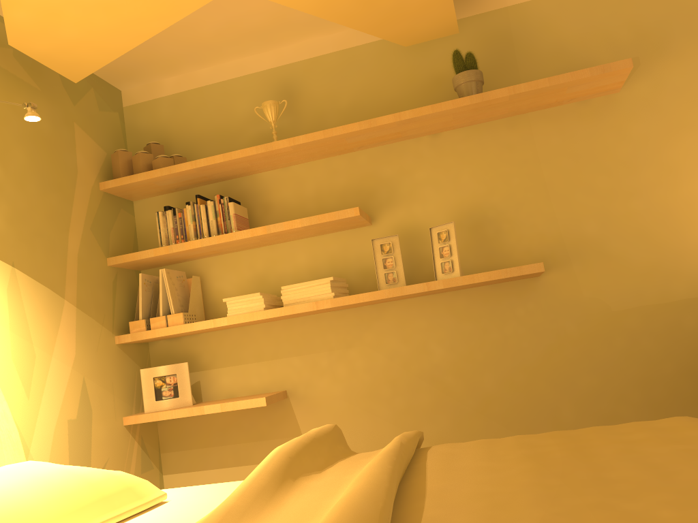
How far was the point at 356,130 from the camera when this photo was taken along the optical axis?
9.32 ft

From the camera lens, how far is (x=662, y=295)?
2746mm

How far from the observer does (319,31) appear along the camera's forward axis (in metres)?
3.19

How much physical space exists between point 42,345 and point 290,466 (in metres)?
1.50

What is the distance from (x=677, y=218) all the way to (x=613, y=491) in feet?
6.75

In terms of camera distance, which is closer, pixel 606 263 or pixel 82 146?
pixel 606 263

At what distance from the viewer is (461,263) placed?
9.73 feet

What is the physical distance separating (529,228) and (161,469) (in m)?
2.27

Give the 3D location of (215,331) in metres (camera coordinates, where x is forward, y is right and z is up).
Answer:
(3.23, -0.71, -0.38)

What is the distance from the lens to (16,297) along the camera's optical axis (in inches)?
96.0

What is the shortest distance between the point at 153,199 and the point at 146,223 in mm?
144

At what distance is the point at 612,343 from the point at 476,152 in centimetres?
111

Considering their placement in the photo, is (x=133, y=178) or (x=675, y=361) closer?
(x=675, y=361)

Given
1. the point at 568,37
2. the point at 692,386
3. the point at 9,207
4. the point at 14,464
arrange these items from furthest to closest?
the point at 568,37
the point at 692,386
the point at 9,207
the point at 14,464

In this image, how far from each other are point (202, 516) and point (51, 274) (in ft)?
5.19

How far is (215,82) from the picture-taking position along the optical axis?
3.37 meters

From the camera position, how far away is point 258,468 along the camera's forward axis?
1487mm

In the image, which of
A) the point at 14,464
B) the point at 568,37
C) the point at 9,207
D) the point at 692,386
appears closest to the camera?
the point at 14,464

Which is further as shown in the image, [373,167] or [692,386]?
[373,167]

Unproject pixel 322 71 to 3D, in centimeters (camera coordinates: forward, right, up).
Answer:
(323, -14, 102)

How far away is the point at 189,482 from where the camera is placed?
125 inches

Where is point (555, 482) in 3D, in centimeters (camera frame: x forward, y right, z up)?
(120, 41, -44)

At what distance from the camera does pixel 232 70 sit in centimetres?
336
